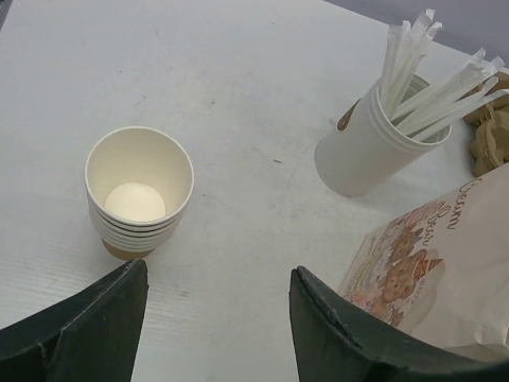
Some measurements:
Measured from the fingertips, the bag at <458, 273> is 0.27m away.
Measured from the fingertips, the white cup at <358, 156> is 0.43m away.
